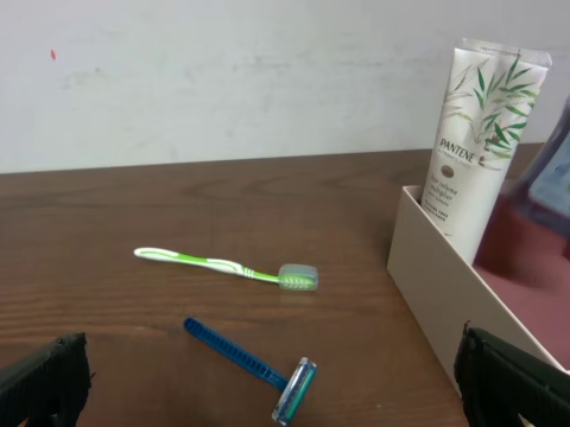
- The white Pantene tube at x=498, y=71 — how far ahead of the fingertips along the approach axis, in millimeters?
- 200 mm from the fingertips.
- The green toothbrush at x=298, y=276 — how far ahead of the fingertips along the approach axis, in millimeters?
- 223 mm from the fingertips.
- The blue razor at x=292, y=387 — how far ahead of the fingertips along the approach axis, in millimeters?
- 110 mm from the fingertips.
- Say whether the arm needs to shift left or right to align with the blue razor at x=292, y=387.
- Right, I think.
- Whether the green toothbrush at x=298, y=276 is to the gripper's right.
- yes
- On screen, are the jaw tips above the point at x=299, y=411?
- Yes.
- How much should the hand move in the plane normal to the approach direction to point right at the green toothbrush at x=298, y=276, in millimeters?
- Move 31 mm right and 136 mm down.
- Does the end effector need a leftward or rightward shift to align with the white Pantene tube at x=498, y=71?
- The white Pantene tube at x=498, y=71? right.
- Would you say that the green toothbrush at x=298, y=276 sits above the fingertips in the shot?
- Yes.
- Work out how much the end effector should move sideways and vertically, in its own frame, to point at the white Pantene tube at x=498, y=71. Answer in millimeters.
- You'd move 155 mm right and 46 mm up.
